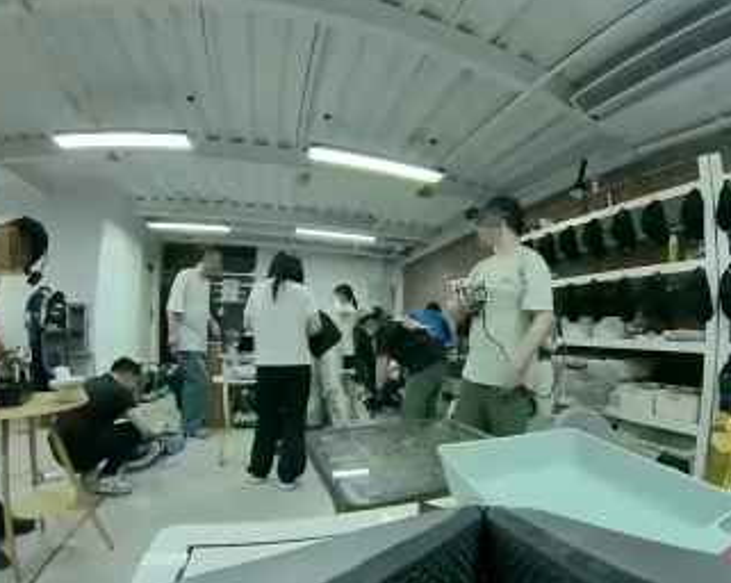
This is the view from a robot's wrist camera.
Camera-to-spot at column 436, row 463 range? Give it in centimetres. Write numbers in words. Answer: Ninety-four centimetres.
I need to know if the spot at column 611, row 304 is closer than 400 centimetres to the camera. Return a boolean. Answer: True
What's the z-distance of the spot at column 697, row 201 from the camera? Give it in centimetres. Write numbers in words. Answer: One hundred twenty-two centimetres.
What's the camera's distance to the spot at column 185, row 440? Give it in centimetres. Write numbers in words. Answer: Three hundred eleven centimetres.
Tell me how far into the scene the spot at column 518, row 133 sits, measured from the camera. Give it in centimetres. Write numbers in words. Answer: Three hundred one centimetres.
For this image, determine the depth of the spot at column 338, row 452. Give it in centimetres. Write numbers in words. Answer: One hundred nine centimetres.
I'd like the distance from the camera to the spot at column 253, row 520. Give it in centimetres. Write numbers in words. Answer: One hundred eighty centimetres.
